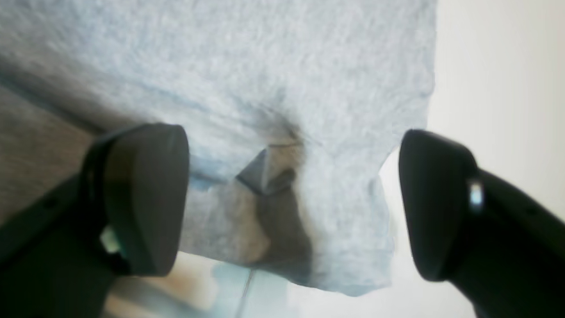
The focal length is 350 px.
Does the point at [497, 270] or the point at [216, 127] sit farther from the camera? The point at [216, 127].
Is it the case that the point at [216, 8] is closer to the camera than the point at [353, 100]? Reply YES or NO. YES.
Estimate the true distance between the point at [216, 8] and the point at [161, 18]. 1.1 inches.
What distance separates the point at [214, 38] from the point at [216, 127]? 1.9 inches.
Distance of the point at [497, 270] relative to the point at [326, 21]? 7.1 inches.
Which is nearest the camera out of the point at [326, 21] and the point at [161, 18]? The point at [161, 18].
